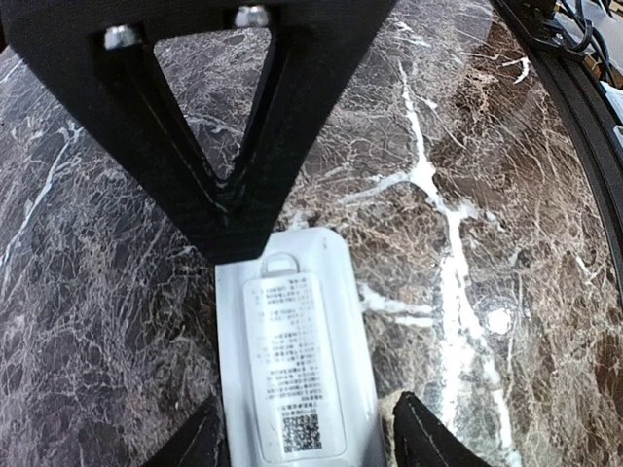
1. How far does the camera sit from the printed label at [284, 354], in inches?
3.6 inches, roughly.
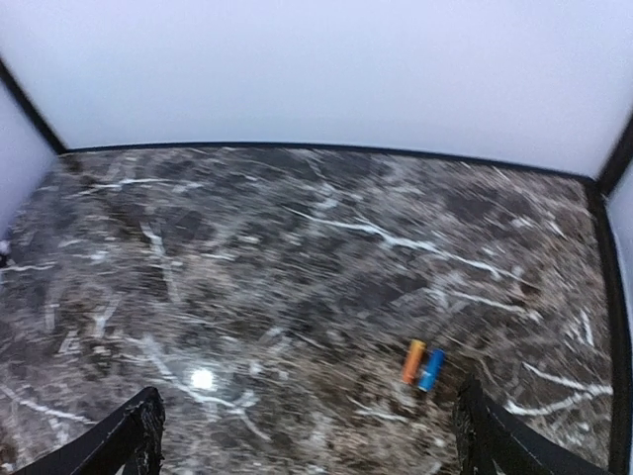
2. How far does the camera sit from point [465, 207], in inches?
15.2 inches, roughly.
